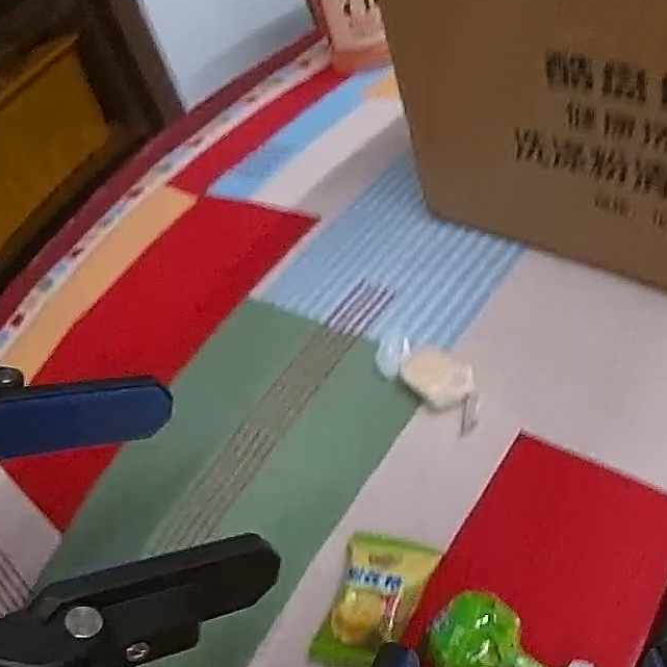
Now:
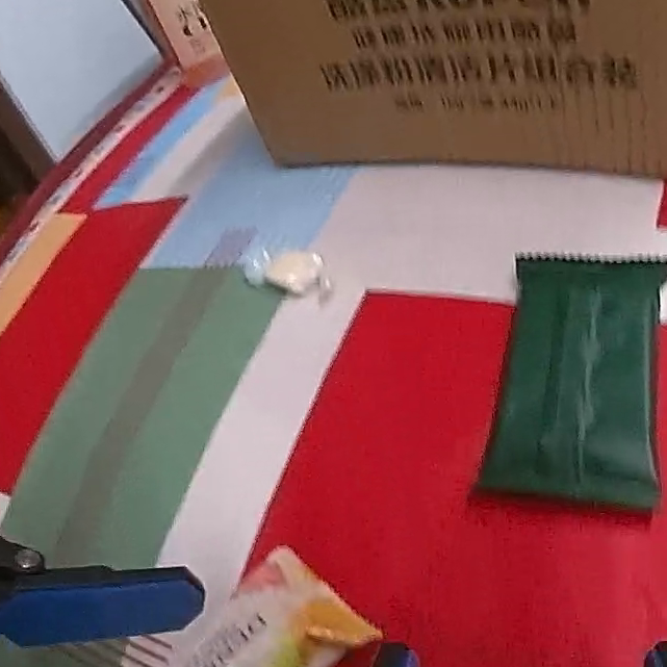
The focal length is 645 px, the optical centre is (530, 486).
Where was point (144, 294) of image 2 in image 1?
[250, 336]
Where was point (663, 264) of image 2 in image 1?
out of view
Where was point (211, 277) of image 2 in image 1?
[333, 343]
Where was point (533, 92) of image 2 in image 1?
out of view
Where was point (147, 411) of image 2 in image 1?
[235, 499]
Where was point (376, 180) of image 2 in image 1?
[547, 275]
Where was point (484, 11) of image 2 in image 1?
out of view
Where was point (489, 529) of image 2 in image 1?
out of view
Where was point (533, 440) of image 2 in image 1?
out of view
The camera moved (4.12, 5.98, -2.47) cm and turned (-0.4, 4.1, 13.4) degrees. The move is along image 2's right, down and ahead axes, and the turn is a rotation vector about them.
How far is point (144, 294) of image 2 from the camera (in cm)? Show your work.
Same point in image 1: (250, 336)
Lens distortion: too large to triangulate
Estimated depth: about 26.4 cm
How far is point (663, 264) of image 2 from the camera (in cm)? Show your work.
Same point in image 1: out of view, so can't triangulate
Estimated depth: about 21.0 cm
